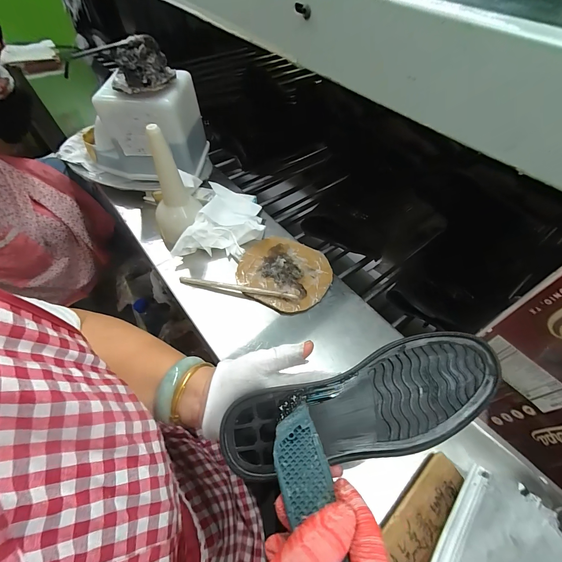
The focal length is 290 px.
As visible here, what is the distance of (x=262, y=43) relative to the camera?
15.56 inches

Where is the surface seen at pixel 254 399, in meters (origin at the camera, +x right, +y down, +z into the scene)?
(-0.023, 0.103, 0.250)

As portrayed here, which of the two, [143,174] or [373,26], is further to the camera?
[143,174]

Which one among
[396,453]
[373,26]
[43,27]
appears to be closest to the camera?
[396,453]

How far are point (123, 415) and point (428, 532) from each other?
0.32 meters

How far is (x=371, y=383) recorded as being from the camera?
0.27 m

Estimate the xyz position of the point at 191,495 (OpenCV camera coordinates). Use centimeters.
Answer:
(-10.2, 24.6, 32.9)

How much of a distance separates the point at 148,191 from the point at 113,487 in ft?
1.74

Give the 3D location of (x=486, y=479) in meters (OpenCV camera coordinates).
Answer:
(0.212, 0.206, 0.297)

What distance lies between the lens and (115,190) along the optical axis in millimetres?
591

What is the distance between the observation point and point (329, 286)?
0.48 m

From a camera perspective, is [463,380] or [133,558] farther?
[463,380]

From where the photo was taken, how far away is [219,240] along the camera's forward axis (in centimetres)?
51.5

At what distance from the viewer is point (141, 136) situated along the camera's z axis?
1.783ft

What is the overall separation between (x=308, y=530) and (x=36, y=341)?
0.21 metres

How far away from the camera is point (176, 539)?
224 millimetres

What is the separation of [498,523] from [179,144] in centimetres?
68.7

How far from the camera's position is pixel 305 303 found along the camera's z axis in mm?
458

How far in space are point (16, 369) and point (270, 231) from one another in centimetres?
43.6

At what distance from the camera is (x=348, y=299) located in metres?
0.48

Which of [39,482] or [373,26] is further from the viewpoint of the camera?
[373,26]

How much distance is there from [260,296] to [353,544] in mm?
336

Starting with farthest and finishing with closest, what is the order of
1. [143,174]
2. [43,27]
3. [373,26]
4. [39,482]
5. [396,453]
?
[43,27] → [143,174] → [373,26] → [396,453] → [39,482]
